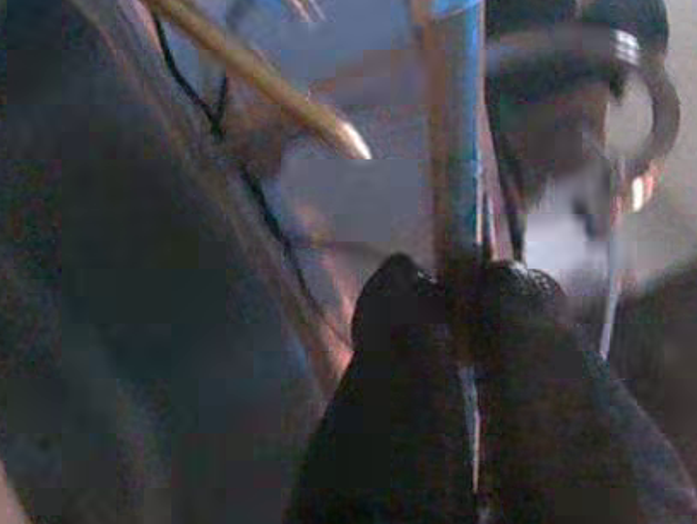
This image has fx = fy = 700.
Give me the depth of pixel (643, 420). [mm] Number only.
Answer:
65
Is pixel (430, 322) nearer to the camera than pixel (165, 449), or the other way round?
Answer:
pixel (430, 322)
Tell me how far into the scene pixel (262, 321) sits, measured from the camera. [mm] Number only.
Answer:
607
Work out how far pixel (233, 201) is from the blue-striped handle at (442, 35). [mm] Number only.
Answer:
485
How far back from the lens is the blue-striped handle at (442, 35)? [mm] Number only.
Answer:
75
Find the distance between pixel (375, 336) and the camera. [mm] Number only.
Answer:
78
Estimate depth: pixel (233, 201). [mm] Number only.
Answer:
550
